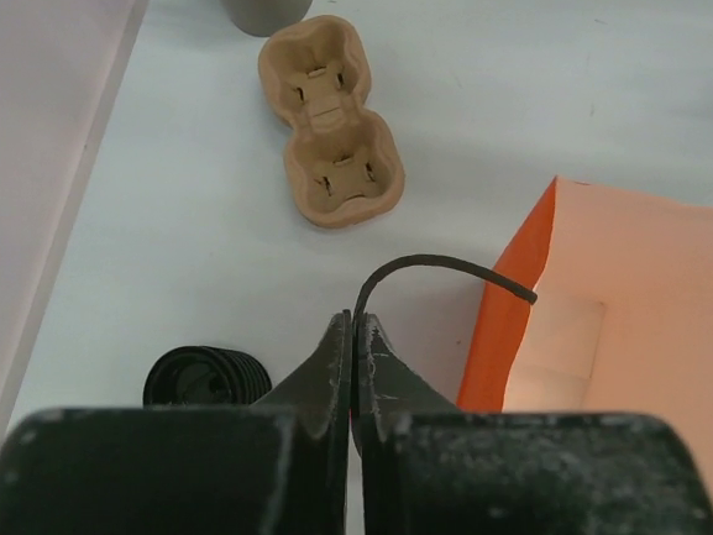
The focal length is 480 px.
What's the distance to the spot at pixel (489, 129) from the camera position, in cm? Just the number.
49.5
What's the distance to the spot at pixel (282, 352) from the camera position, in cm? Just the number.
48.7
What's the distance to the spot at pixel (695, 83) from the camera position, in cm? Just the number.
46.8
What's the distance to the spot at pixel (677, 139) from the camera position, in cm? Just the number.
46.1
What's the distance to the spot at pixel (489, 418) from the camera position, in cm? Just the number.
3.3
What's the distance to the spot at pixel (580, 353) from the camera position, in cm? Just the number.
44.0
